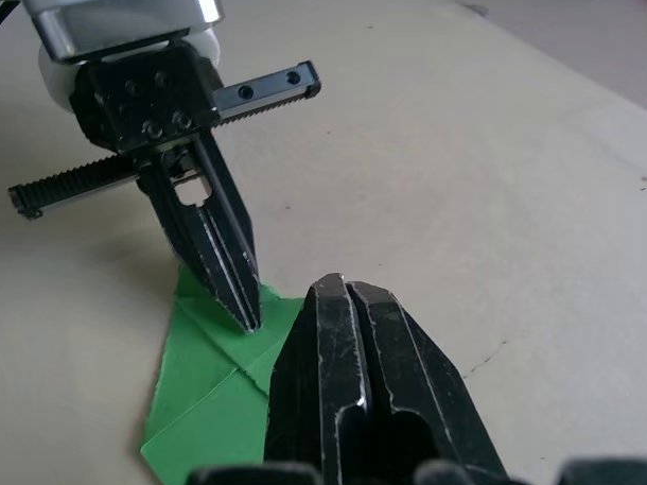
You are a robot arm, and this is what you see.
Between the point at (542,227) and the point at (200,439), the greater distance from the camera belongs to the point at (542,227).
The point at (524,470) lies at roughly 13 cm from the camera.
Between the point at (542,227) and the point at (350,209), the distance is 9 cm.
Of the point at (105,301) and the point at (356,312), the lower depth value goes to the point at (356,312).
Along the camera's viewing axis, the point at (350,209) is 21 cm out.
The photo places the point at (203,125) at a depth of 14 cm.
